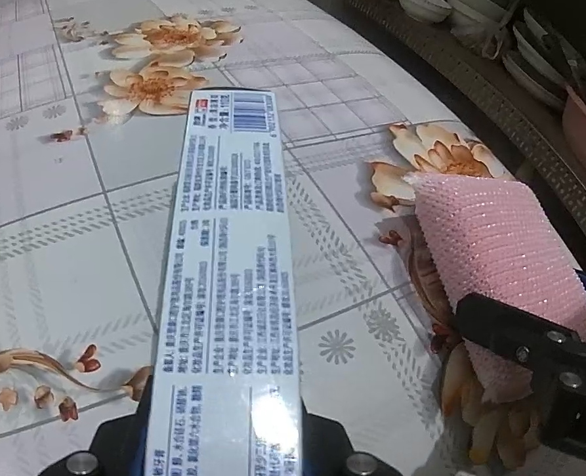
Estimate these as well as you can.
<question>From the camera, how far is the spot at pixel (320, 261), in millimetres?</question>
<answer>173</answer>
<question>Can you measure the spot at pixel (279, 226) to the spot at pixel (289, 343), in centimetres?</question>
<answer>3.7</answer>
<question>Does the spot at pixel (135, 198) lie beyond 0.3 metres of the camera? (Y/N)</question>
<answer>N</answer>
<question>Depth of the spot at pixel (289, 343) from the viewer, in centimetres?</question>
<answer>9.4</answer>
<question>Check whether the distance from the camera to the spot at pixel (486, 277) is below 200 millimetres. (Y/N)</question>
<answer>Y</answer>
